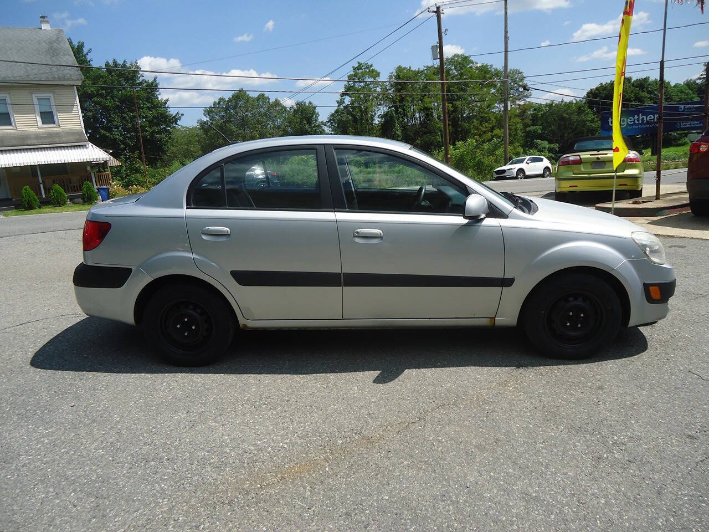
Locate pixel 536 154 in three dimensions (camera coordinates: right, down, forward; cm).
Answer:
(1937, -1188, 5434)

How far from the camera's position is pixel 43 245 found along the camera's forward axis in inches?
405

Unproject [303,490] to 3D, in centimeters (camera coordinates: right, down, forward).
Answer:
(-25, 111, 253)

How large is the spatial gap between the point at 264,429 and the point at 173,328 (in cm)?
131

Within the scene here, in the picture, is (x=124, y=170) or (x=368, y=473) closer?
(x=368, y=473)

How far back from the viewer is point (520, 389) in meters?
3.45

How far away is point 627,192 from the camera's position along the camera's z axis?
1190 cm

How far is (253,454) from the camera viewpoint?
9.29 feet

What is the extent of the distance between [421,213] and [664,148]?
8068 centimetres

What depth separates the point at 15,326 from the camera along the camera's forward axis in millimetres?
5168

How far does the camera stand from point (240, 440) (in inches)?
117

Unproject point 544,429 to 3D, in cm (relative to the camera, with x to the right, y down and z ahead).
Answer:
(111, 95, 297)

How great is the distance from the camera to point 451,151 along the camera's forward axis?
34.3 metres

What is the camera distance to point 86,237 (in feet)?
12.9

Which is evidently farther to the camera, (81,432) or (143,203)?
(143,203)

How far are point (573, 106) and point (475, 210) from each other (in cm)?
6840

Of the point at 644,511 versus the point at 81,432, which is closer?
the point at 644,511

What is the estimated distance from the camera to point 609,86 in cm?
7300

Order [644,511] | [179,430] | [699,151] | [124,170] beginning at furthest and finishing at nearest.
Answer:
1. [124,170]
2. [699,151]
3. [179,430]
4. [644,511]

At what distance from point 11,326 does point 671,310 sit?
6.51 metres

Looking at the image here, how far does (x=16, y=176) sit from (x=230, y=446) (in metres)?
32.0

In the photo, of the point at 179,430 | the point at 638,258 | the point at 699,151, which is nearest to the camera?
the point at 179,430

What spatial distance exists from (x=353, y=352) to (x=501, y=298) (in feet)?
4.11
